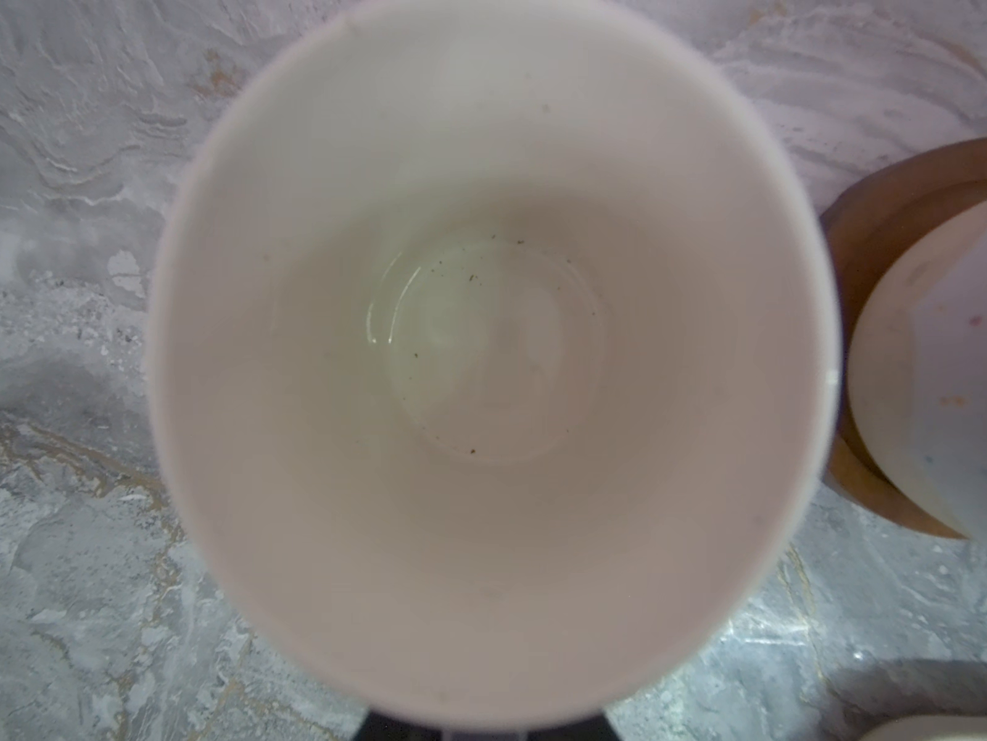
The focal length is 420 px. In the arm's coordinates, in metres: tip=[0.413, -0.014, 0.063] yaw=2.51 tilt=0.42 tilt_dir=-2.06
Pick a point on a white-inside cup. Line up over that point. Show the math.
White-inside cup: at (487, 385)
Where the gripper would land: (490, 511)
Error right in the picture ≈ -0.001 m
Error up in the picture ≈ 0.042 m
Picture right, in the arm's axes = (cos(yaw), sin(yaw)) = (cos(2.51), sin(2.51)) = (-0.807, 0.590)
Picture up, in the arm's axes = (-sin(yaw), cos(yaw)) = (-0.590, -0.807)
Move = error right · picture right + error up · picture up = -0.001 · (-0.807, 0.590) + 0.042 · (-0.590, -0.807) = (-0.024, -0.034) m
Goal = tip + move = (0.413, -0.014) + (-0.024, -0.034) = (0.389, -0.048) m
Length of the move = √((-0.024)² + (-0.034)²) = 0.042 m
Lined up already (within 0.02 m)? 0.042 ≥ 0.02, so no
